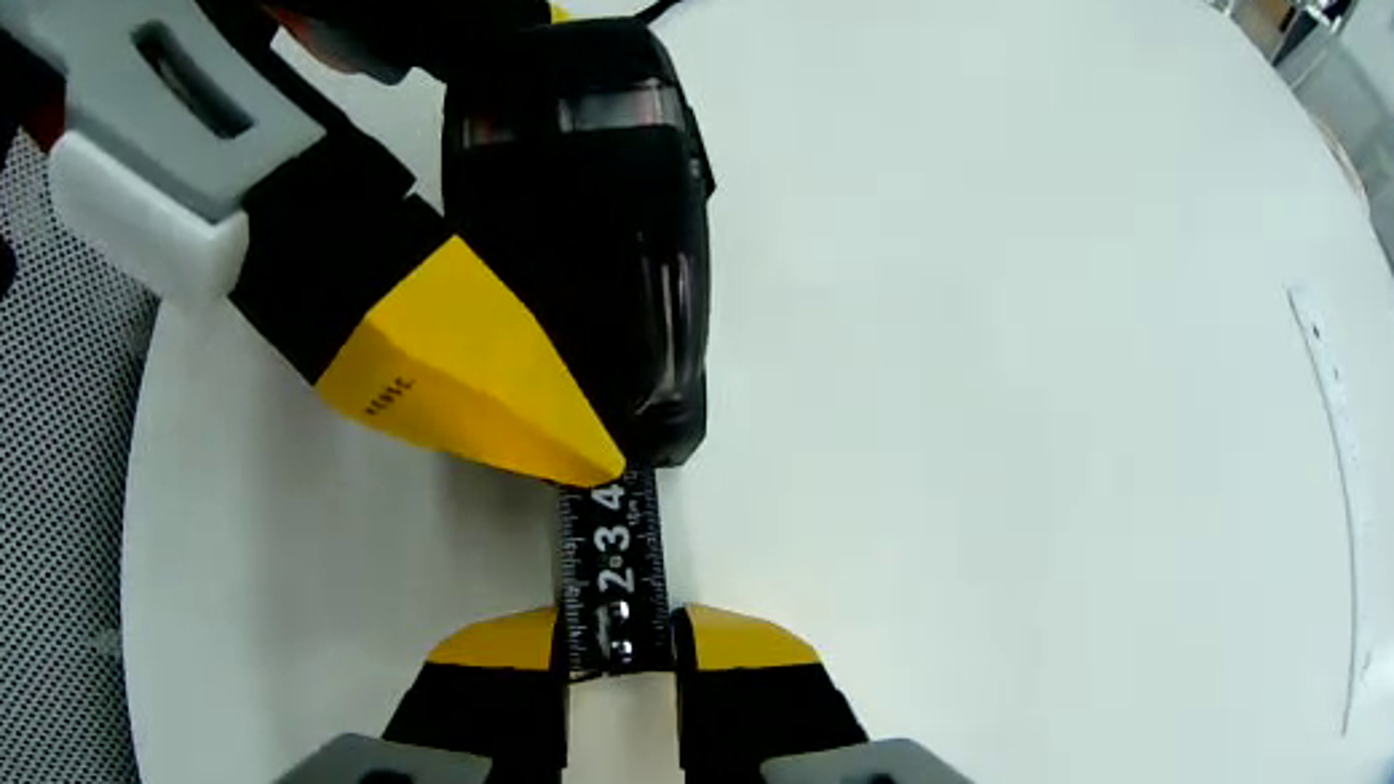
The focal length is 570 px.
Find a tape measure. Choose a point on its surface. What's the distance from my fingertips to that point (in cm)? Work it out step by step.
Where the fingertips would meet: at (643, 603), depth ≈ 12.5 cm
Tape measure: at (611, 525), depth ≈ 11.5 cm
Ahead = object depth − fingertip depth = 11.5 − 12.5 = -1.0 cm
Right of the fingertips ≈ -0.7 cm
Down from the fingertips ≈ -2.4 cm
Straight-line distance = √(ahead² + right² + down²) = √((-1.0)² + (-0.7)² + (-2.4)²) = 2.7 cm
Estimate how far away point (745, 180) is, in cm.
18.1
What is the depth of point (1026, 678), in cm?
10.8
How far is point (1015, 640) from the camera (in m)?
0.114
